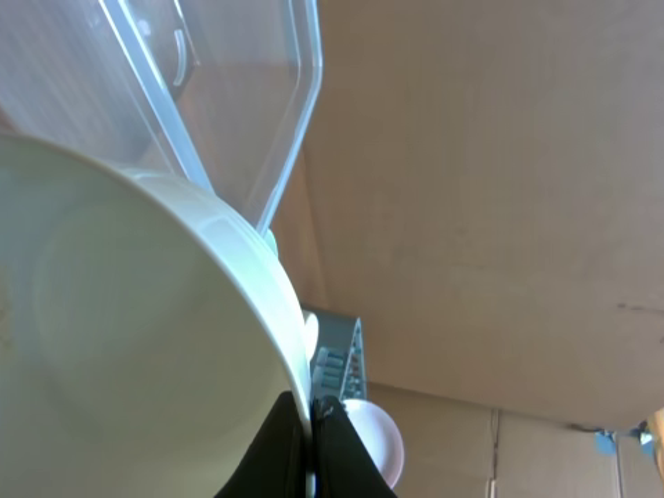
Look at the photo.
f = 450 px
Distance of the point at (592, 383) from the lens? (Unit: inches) 41.0 in.
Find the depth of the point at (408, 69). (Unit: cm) 53.2 cm.
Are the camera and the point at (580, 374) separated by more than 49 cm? Yes.
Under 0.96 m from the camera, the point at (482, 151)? Yes.
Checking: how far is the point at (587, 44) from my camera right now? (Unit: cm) 47.2 cm.
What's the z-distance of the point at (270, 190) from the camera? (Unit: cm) 28.0 cm.
